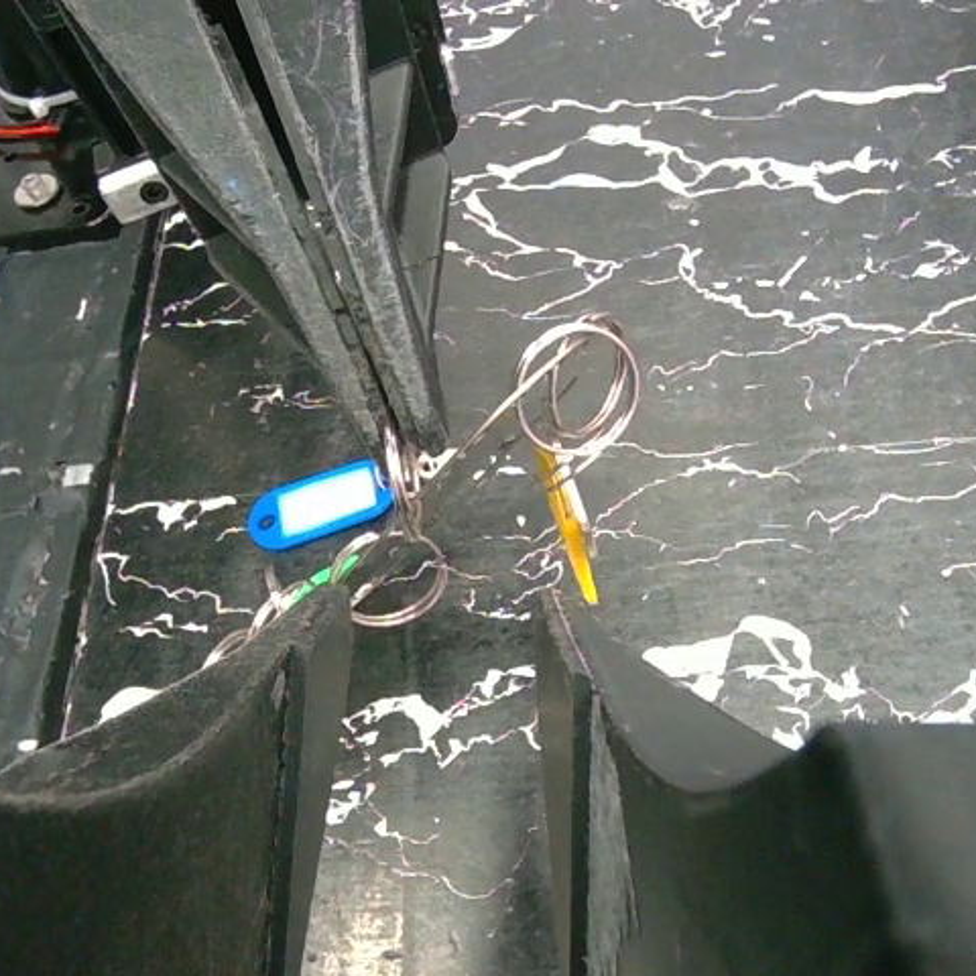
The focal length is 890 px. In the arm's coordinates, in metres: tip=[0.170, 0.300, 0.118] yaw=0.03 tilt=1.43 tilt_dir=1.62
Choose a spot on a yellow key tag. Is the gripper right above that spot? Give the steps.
Yellow key tag: at (580, 564)
Spot straight below the gripper: (498, 765)
Error right in the picture ≈ 0.027 m
Error up in the picture ≈ 0.056 m
Picture right, in the arm's axes = (cos(yaw), sin(yaw)) = (cos(0.03), sin(0.03)) = (1.000, 0.030)
Picture up, in the arm's axes = (-sin(yaw), cos(yaw)) = (-0.030, 1.000)
Move = error right · picture right + error up · picture up = 0.027 · (1.000, 0.030) + 0.056 · (-0.030, 1.000) = (0.025, 0.057) m
Goal = tip + move = (0.170, 0.300) + (0.025, 0.057) = (0.195, 0.357) m
Length of the move = √(0.025² + 0.057²) = 0.062 m
Lined up (within 0.02 m)? 0.062 ≥ 0.02, so no
